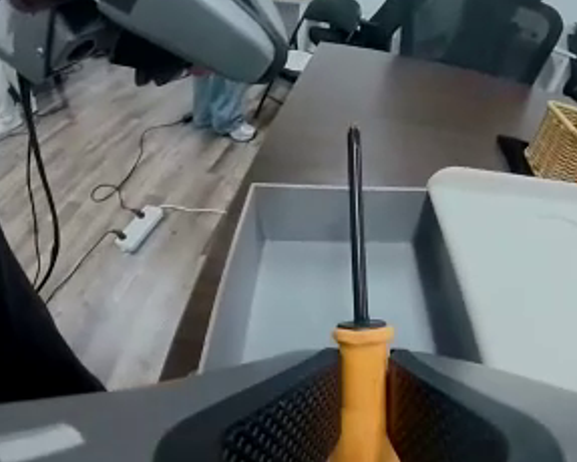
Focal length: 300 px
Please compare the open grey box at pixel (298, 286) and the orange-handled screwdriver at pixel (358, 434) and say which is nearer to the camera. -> orange-handled screwdriver
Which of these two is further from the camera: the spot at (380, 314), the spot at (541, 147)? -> spot at (541, 147)
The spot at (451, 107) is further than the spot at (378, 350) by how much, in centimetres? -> 34.8
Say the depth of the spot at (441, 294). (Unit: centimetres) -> 18.5
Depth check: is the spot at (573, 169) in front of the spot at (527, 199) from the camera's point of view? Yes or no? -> No
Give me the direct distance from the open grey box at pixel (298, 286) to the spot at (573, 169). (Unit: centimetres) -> 33.4
